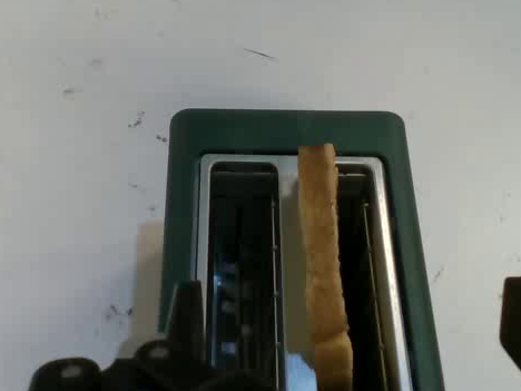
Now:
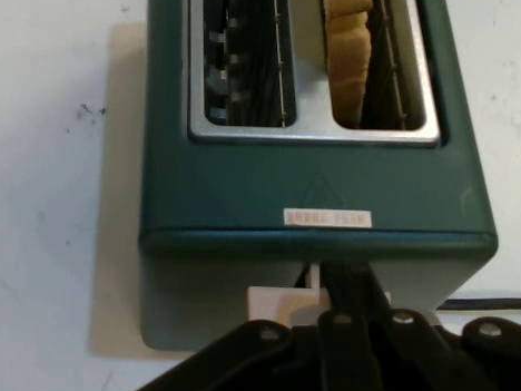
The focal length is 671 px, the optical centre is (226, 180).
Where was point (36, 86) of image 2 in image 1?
[69, 287]
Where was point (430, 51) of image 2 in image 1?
[410, 343]
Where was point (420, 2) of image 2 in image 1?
[402, 289]
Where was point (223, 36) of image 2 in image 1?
[235, 265]
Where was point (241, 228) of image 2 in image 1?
out of view
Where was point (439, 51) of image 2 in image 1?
[418, 344]
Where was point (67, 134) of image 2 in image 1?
[95, 336]
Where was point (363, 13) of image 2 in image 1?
[342, 331]
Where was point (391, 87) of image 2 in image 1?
[378, 365]
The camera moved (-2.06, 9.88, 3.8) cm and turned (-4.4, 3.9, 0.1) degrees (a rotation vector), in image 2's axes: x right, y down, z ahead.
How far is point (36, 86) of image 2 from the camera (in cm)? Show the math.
In image 1: (69, 287)
Lens distortion: small
Corrected for the turn = (69, 287) rotated by (4.4, -3.9, -0.1) degrees = (22, 236)
Disparity in y = 236 - 86 = 150 px
Pixels from centre = 236 - 180 = 56 px
Depth = (focal length × move down - pixels from centre × move ahead) / disparity = (671 × 9.88 - 56 × 3.8) / 150 = (6629.48 - 212.8) / 150 = 6416.68 / 150 = 42.8 cm
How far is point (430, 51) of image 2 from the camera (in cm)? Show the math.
In image 1: (410, 343)
Lens distortion: small
Corrected for the turn = (410, 343) rotated by (4.4, -3.9, -0.1) degrees = (360, 287)
Disparity in y = 287 - 51 = 236 px
Pixels from centre = 287 - 180 = 107 px
Depth = (focal length × move down - pixels from centre × move ahead) / disparity = (671 × 9.88 - 107 × 3.8) / 236 = (6629.48 - 406.6) / 236 = 6222.88 / 236 = 26.4 cm
